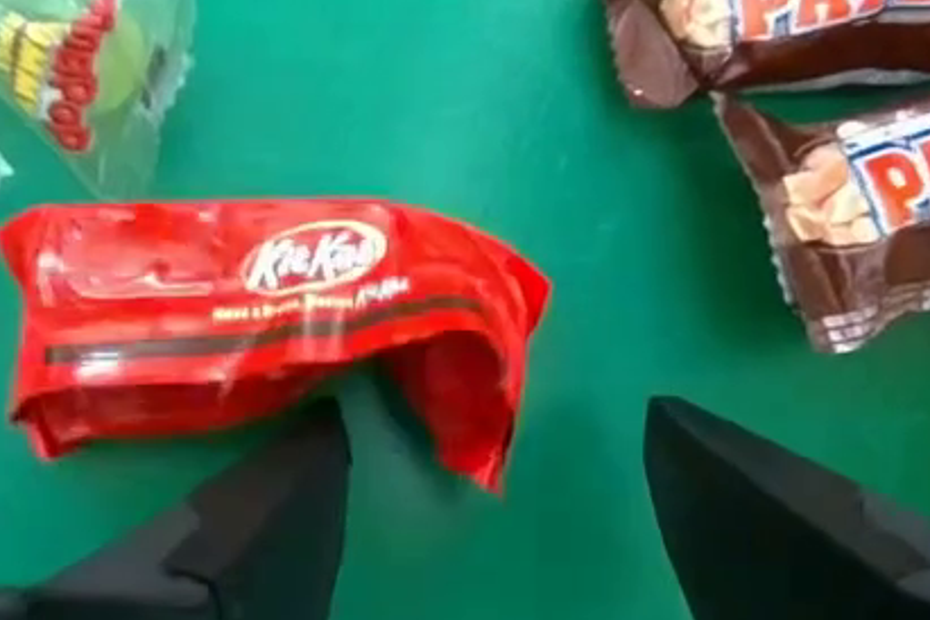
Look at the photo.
[request] Can you tell me the distance from the gripper's fingers to the red candy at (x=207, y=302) in meters? Round it.
[reply] 0.05
